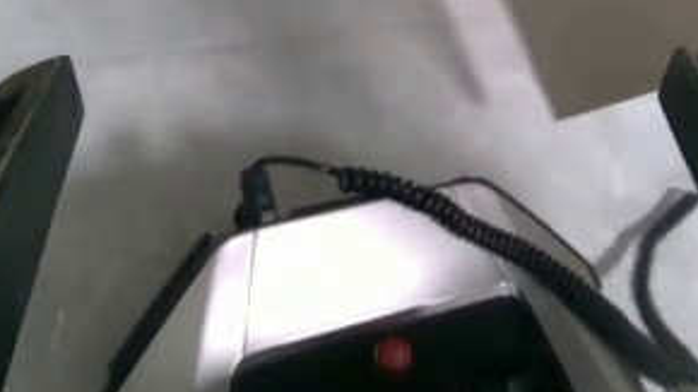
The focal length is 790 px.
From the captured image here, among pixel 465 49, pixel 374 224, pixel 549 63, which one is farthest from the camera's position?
pixel 465 49

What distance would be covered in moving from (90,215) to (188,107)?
15.1 cm

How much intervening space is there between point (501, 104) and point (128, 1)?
46.2 centimetres

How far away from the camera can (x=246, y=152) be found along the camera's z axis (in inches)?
33.17

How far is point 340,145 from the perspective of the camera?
2.904ft

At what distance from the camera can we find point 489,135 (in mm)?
960

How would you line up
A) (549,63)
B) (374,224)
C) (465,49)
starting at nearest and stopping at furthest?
(374,224) < (549,63) < (465,49)

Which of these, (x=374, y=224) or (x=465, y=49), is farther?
(x=465, y=49)

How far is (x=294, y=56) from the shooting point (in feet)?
2.866

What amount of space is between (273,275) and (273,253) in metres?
0.016

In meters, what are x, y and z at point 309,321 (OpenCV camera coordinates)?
(-0.032, 0.092, 0.597)

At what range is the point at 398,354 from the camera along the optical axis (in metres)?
0.623

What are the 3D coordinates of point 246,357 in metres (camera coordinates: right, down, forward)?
(-0.075, 0.114, 0.572)

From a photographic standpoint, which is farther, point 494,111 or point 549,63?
point 494,111

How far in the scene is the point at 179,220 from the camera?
812mm

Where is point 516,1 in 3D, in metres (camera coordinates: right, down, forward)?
(0.174, -0.207, 0.819)

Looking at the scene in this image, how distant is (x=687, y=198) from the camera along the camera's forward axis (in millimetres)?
1058

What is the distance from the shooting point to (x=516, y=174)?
96.8cm

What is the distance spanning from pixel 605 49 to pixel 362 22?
0.968ft

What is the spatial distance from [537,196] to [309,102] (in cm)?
31.2

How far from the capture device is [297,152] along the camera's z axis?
2.835 ft

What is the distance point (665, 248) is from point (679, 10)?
1.563ft

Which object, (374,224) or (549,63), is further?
(549,63)
